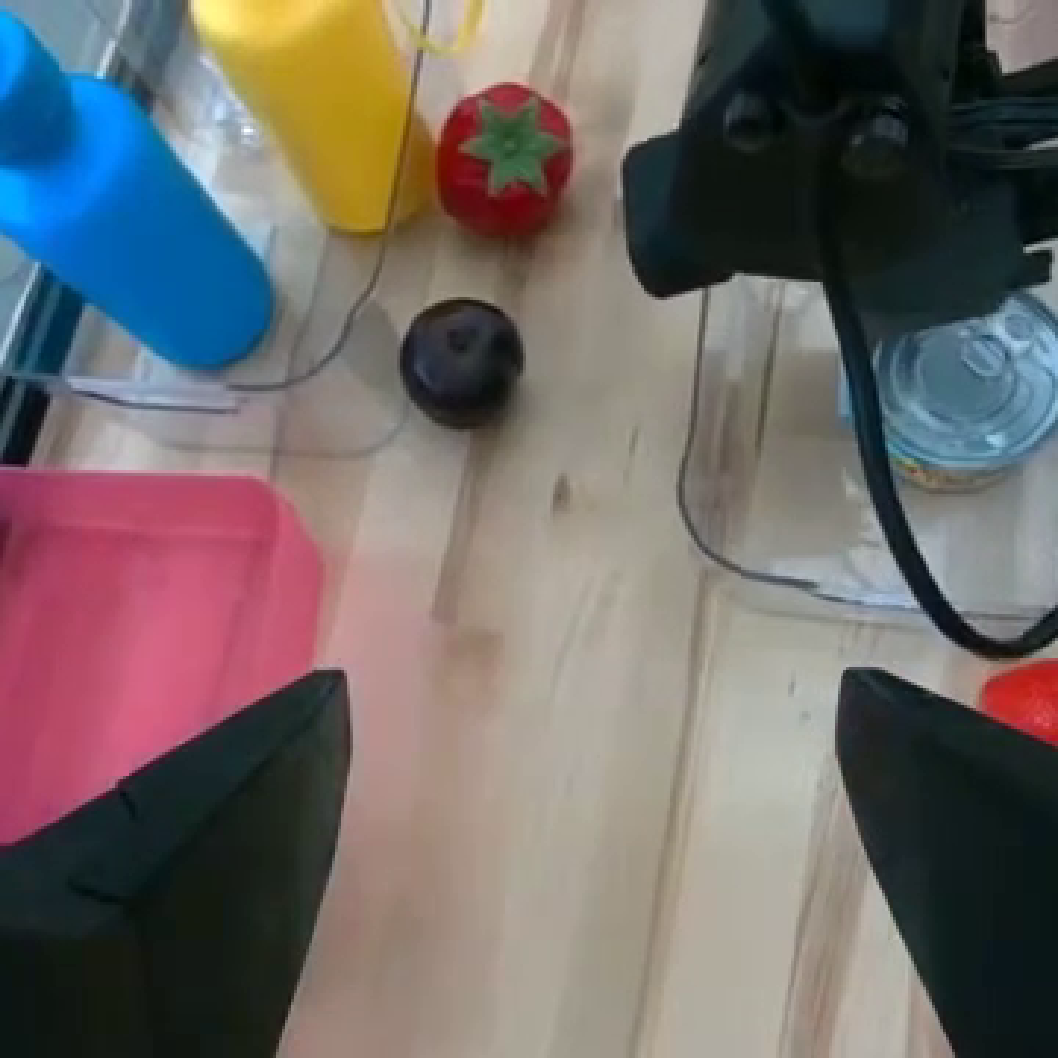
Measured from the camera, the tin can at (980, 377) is 38.4 cm away.
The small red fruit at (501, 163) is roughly 6.0 cm across.
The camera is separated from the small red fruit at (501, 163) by 42.4 cm.
